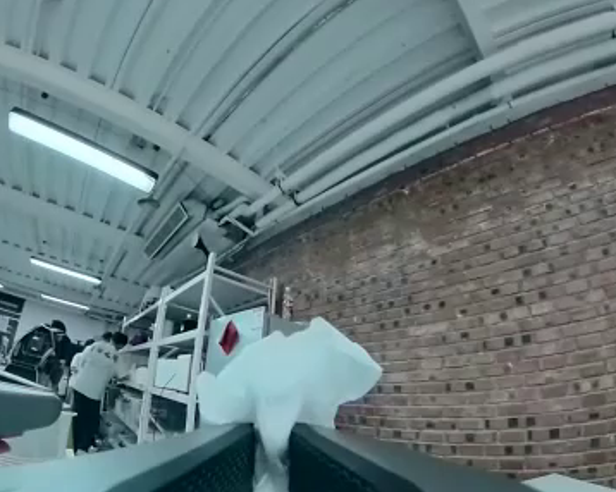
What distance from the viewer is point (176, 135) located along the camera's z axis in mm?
1721

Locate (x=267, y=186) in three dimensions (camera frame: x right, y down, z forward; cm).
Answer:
(-34.7, -52.9, 228.8)

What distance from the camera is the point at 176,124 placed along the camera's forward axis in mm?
1731

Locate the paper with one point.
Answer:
[289, 362]

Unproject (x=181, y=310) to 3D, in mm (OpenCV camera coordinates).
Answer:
(-1235, 606, 2292)

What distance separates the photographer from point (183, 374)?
1449mm

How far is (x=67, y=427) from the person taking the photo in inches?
28.62

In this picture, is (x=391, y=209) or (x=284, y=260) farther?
(x=284, y=260)

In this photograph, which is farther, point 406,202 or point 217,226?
point 217,226

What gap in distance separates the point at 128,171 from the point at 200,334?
1271 mm

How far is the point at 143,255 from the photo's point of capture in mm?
3382

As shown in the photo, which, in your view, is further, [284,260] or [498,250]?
[284,260]

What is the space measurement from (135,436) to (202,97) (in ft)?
9.36

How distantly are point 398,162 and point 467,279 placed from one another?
2.864 ft

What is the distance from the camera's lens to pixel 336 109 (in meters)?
1.75

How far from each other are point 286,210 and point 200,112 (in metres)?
0.96

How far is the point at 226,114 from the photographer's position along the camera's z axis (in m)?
1.75

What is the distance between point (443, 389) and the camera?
102.4cm
